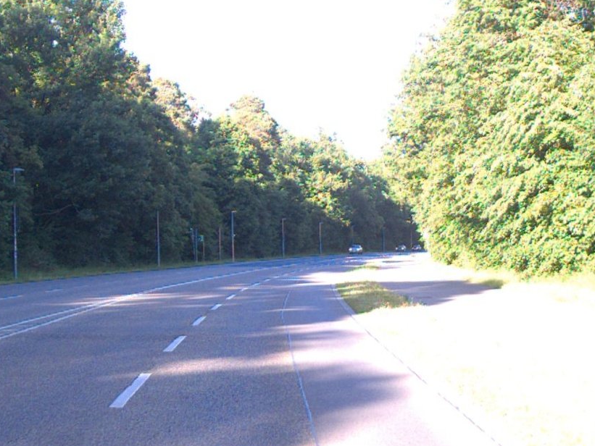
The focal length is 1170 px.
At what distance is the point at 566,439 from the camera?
9.36m

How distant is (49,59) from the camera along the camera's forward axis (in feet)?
234

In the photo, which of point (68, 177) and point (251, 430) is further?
point (68, 177)

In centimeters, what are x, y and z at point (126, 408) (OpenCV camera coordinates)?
(-159, 165, 1084)

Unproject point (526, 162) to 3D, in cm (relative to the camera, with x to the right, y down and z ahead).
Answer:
(805, -203, 4133)

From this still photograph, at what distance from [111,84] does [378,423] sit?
65.1 metres

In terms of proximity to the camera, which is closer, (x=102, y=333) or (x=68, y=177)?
(x=102, y=333)

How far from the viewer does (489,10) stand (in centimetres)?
4890

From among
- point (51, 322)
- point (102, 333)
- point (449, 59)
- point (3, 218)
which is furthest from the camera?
point (3, 218)

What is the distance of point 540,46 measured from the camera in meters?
41.2

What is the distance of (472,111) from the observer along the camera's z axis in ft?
192

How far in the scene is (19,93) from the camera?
235 feet

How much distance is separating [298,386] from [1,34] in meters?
60.1

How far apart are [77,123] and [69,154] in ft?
6.03

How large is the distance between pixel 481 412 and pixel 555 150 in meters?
31.0

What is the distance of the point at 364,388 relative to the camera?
12807 millimetres

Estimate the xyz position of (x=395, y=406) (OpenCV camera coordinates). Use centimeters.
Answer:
(95, 169, 1131)

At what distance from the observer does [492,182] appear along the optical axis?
43145 millimetres

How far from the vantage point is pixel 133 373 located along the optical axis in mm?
13891

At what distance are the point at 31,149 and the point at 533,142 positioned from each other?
40.2 m

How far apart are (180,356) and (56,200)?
6159 centimetres

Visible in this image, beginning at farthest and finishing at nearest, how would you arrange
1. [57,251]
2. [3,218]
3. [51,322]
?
[57,251]
[3,218]
[51,322]
